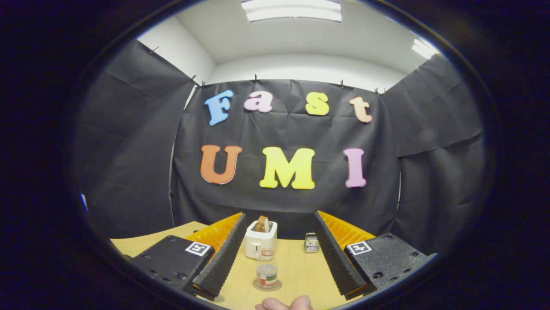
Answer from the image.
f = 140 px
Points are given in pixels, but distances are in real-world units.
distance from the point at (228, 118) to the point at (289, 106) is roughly 50.9 centimetres
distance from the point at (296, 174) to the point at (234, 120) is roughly 68.6 centimetres
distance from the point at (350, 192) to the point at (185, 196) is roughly 118.4 centimetres
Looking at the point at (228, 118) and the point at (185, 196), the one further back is the point at (228, 118).
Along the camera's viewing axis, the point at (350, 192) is 79.3 centimetres out.
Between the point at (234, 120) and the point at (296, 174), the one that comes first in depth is the point at (296, 174).
